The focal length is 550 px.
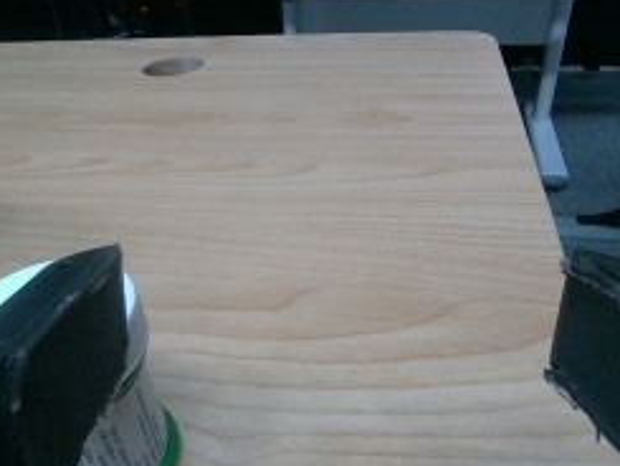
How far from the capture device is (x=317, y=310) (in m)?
0.195

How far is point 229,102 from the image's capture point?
14.40 inches

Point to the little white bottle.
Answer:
(117, 416)

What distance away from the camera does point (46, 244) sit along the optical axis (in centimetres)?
23.7

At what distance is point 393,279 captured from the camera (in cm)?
20.6

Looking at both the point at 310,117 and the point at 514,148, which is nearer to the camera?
the point at 514,148

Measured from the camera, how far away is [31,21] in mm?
1669

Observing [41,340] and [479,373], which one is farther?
[479,373]

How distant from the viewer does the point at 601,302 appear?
0.084 meters

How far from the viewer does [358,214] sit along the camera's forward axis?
0.246 m

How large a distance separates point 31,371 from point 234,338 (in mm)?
121

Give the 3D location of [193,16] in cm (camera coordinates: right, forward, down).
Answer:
(-36.6, 173.1, -67.8)

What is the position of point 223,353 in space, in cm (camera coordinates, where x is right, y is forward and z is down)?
(-2.8, 17.8, 4.0)

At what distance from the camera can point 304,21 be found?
1.258 meters

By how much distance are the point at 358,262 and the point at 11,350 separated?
0.163 meters

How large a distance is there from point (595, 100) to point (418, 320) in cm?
193.1

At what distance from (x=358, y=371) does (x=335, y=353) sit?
10 mm

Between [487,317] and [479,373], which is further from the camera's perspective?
[487,317]
